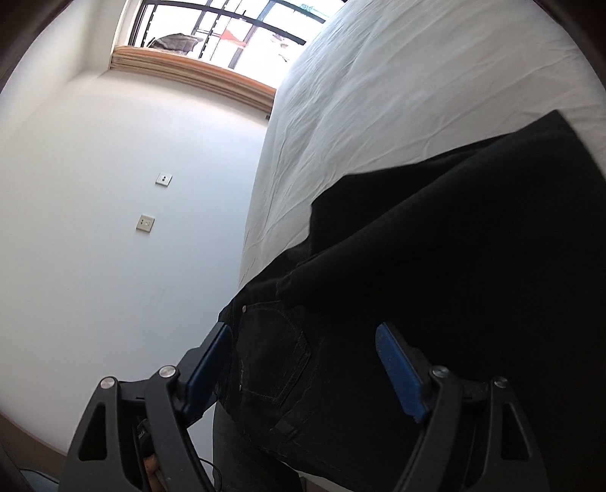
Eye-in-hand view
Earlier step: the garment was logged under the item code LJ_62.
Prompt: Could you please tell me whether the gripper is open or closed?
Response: It is open.

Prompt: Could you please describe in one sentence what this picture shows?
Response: A gripper with blue pads is positioned over a black garment with a stitched pocket lying on a white sheet, with a pale wall and a barred window in the background.

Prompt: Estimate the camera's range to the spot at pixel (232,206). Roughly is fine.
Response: 1360 millimeters.

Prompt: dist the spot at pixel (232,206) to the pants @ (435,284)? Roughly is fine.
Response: 1396 millimeters.

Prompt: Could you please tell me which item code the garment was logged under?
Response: The garment was logged under the item code LJ_62.

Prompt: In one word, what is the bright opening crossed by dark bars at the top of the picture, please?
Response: Window

